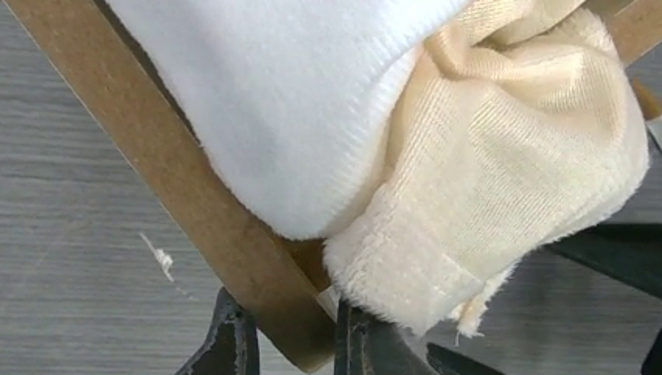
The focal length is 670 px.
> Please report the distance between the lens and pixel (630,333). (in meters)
Roughly 0.310 meters.
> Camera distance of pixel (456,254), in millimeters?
127 millimeters or so.
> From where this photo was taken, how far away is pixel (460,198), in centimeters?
The camera is 12.7 centimeters from pixel (460,198).
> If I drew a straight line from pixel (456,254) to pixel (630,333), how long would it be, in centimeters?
They're about 22.4 centimeters apart.
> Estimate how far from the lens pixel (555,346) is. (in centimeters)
It's roughly 30.6 centimeters from the lens.
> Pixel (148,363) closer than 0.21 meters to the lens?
Nope.
